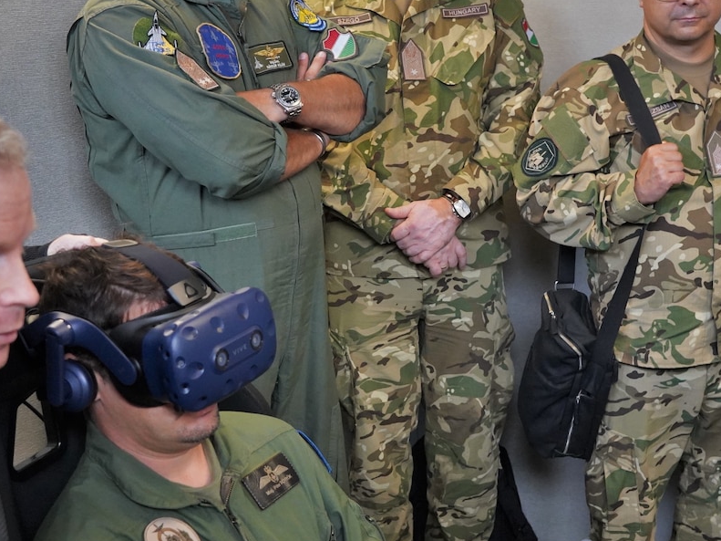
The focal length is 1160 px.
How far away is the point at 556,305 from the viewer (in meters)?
2.59

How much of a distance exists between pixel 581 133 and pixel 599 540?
0.92 metres

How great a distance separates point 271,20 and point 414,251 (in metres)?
0.59

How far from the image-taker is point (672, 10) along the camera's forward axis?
240cm

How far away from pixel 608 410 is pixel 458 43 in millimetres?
899

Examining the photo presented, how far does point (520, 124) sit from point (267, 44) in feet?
2.10

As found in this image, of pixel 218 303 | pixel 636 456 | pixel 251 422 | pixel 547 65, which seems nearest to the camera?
pixel 218 303

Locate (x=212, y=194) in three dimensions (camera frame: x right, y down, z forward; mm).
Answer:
(-282, -144, 2228)

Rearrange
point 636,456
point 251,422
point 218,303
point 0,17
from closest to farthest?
point 218,303 < point 251,422 < point 0,17 < point 636,456

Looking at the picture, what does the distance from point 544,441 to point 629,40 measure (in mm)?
942

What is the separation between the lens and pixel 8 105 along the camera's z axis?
7.08 feet

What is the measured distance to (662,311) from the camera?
8.07 ft

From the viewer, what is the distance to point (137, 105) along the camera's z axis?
2.10 meters

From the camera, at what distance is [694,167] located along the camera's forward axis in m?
2.44

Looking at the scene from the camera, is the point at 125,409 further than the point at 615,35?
No

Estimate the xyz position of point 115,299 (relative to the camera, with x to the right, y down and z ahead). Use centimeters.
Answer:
(-30, 4, 141)

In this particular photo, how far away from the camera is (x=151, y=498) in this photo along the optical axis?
1.43m

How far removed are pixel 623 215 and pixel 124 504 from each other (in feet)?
4.42

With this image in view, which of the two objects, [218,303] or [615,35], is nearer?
[218,303]

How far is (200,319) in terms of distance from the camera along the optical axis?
4.24 ft

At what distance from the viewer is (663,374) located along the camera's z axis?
2.47 metres

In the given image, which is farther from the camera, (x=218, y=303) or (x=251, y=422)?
(x=251, y=422)

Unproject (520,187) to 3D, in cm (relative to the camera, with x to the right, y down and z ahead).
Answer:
(35, -18, 253)
